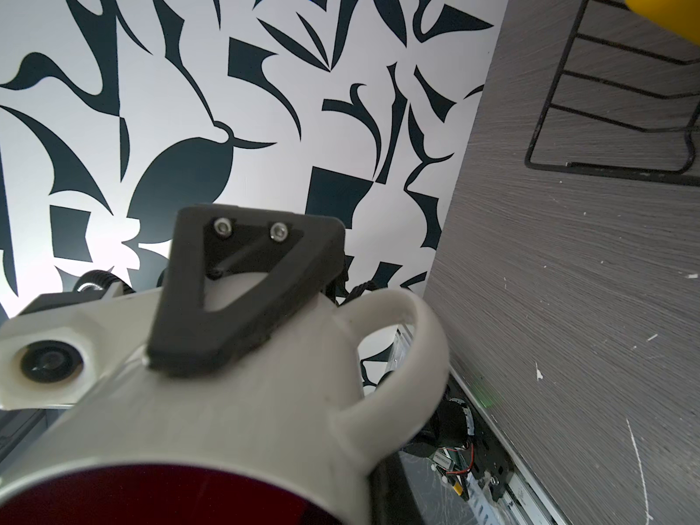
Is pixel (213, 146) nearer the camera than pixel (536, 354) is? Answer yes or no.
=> No.
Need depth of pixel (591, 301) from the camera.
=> 301 mm from the camera.
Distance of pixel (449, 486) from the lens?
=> Somewhere near 474 mm.
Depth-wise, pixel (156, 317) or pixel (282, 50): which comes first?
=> pixel (156, 317)
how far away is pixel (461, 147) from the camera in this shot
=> 619 mm or so.
